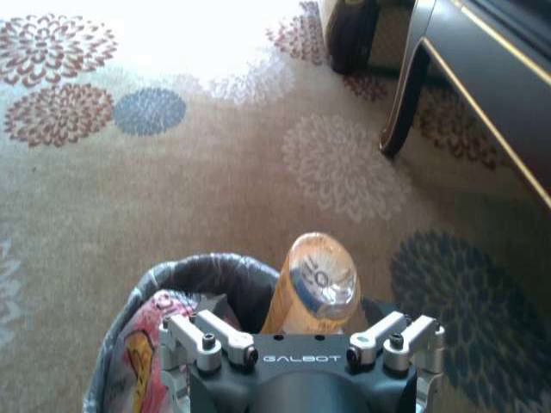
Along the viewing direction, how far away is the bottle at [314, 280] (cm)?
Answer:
approx. 19.9 centimeters
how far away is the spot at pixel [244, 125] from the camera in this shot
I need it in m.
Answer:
approx. 1.011 meters
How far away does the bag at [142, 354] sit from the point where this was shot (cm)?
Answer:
approx. 24.4 centimeters
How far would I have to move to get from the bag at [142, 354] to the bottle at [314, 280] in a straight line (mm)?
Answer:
approx. 162 millimeters
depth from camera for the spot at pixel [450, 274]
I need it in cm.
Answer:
approx. 73.3 centimeters
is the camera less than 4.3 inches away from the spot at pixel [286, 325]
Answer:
no
